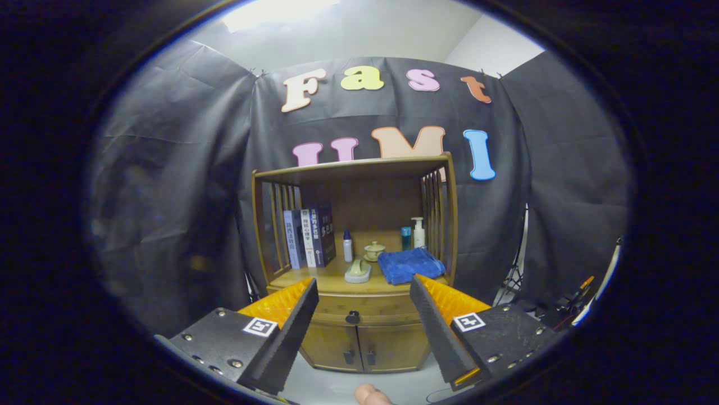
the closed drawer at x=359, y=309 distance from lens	0.435 m
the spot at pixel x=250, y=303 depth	0.714 m
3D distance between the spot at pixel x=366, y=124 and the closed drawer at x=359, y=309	0.866 m
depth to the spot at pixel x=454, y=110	0.786 m
